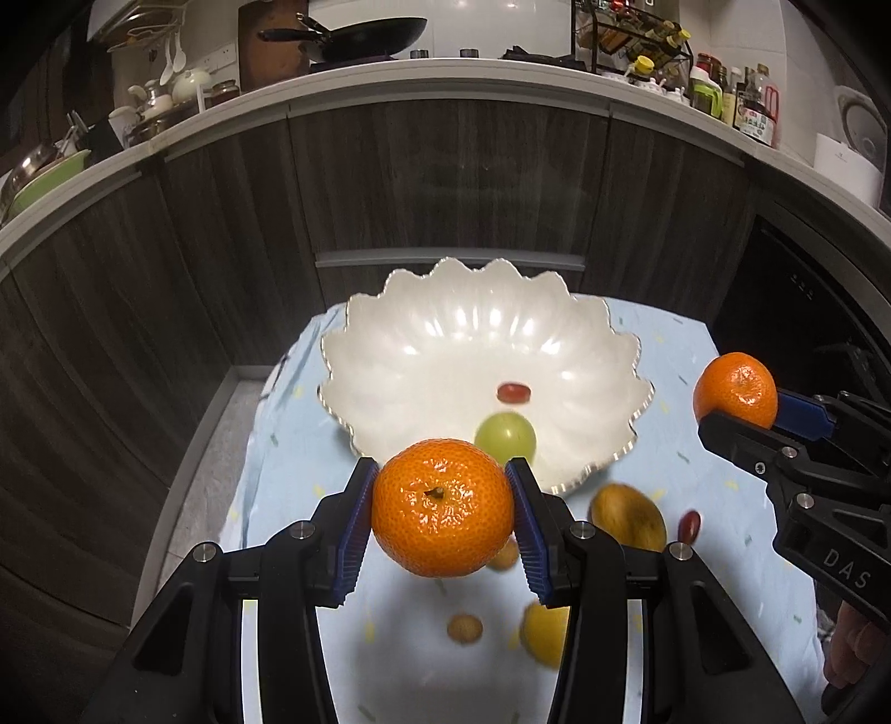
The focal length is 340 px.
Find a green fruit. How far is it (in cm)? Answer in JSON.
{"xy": [505, 436], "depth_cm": 23.8}
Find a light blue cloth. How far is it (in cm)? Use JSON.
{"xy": [394, 664], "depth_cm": 16.4}
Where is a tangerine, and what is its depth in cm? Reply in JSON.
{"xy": [440, 501], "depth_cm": 9.0}
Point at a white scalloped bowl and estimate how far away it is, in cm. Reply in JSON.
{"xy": [422, 355], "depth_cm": 35.5}
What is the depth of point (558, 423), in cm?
29.4
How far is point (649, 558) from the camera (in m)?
0.06
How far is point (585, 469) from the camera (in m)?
0.21
